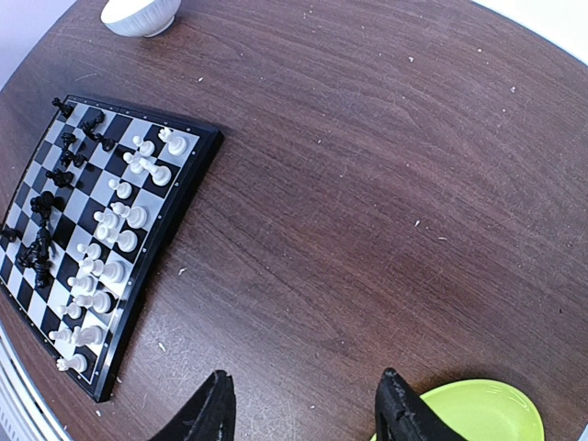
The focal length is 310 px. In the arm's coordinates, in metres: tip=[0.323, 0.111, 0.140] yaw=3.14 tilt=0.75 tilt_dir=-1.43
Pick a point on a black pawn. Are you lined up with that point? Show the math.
Black pawn: at (66, 109)
Going straight down, the gripper lands at: (327, 349)
Offset right in the picture ≈ -0.320 m
Offset up in the picture ≈ 0.263 m
Picture right, in the arm's axes = (cos(yaw), sin(yaw)) = (cos(3.14), sin(3.14)) = (-1.000, 0.002)
Picture up, in the arm's axes = (-sin(yaw), cos(yaw)) = (-0.002, -1.000)
Move = offset right × picture right + offset up × picture up = -0.320 × (-1.000, 0.002) + 0.263 × (-0.002, -1.000) = (0.319, -0.264) m
Target = tip + move = (0.323, 0.111) + (0.319, -0.264) = (0.642, -0.153) m
Distance to move = √(0.319² + (-0.264)²) = 0.414 m
Lined up (within 0.02 m)? 0.414 ≥ 0.02, so no
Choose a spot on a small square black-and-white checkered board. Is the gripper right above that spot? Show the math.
Small square black-and-white checkered board: at (72, 224)
Going straight down, the gripper lands at: (327, 349)
Offset right in the picture ≈ -0.254 m
Offset up in the picture ≈ 0.106 m
Picture right, in the arm's axes = (cos(yaw), sin(yaw)) = (cos(3.14), sin(3.14)) = (-1.000, 0.002)
Picture up, in the arm's axes = (-sin(yaw), cos(yaw)) = (-0.002, -1.000)
Move = offset right × picture right + offset up × picture up = -0.254 × (-1.000, 0.002) + 0.106 × (-0.002, -1.000) = (0.254, -0.107) m
Target = tip + move = (0.323, 0.111) + (0.254, -0.107) = (0.577, 0.004) m
Distance to move = √(0.254² + (-0.107)²) = 0.276 m
Lined up (within 0.02 m)? 0.276 ≥ 0.02, so no
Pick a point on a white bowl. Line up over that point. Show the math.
White bowl: at (127, 17)
Going straight down, the gripper lands at: (327, 349)
Offset right in the picture ≈ -0.216 m
Offset up in the picture ≈ 0.350 m
Picture right, in the arm's axes = (cos(yaw), sin(yaw)) = (cos(3.14), sin(3.14)) = (-1.000, 0.002)
Picture up, in the arm's axes = (-sin(yaw), cos(yaw)) = (-0.002, -1.000)
Move = offset right × picture right + offset up × picture up = -0.216 × (-1.000, 0.002) + 0.350 × (-0.002, -1.000) = (0.215, -0.350) m
Target = tip + move = (0.323, 0.111) + (0.215, -0.350) = (0.538, -0.239) m
Distance to move = √(0.215² + (-0.350)²) = 0.411 m
Lined up to begin with (within 0.02 m)? 0.411 ≥ 0.02, so no
